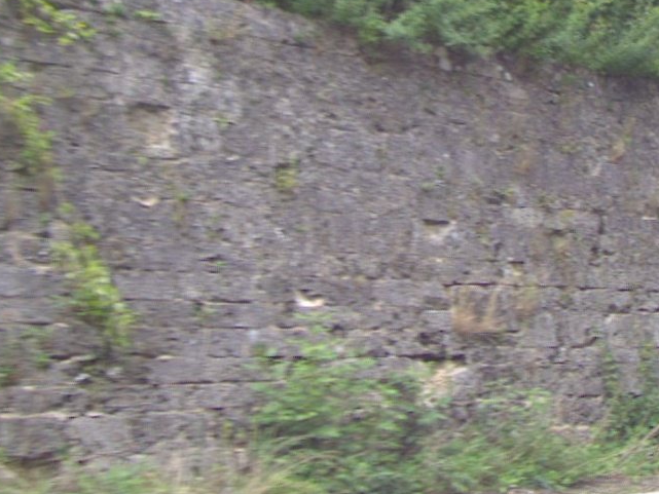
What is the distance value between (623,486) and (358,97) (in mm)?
3752

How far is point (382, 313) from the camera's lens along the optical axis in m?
8.13

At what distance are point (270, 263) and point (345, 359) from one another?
40.1 inches

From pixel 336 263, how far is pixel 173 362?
1.55 meters

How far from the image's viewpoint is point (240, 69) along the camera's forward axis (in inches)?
323

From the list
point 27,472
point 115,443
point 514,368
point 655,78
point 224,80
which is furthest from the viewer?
point 655,78

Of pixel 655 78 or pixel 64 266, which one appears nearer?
pixel 64 266

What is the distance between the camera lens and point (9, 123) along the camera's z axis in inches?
282

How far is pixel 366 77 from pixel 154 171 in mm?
2119

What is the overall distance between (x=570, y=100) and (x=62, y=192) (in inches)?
197

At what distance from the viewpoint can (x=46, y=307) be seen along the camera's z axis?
273 inches

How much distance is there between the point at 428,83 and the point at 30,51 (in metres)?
3.39

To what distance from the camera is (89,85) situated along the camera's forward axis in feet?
24.7

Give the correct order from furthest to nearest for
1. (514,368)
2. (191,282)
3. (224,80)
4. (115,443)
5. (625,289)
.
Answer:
(625,289) > (514,368) > (224,80) > (191,282) > (115,443)

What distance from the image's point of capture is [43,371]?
6.81 meters

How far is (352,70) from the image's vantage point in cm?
865

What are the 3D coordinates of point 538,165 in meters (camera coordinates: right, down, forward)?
(1.95, -0.72, 9.34)

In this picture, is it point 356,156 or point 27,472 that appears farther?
point 356,156

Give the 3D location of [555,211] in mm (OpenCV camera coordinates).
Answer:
(2094, -320, 9237)

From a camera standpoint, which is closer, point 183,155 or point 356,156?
point 183,155

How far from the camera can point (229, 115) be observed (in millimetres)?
7988

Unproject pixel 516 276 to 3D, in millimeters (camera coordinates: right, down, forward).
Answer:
(1639, 248, 8721)

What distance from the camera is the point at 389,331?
809 cm
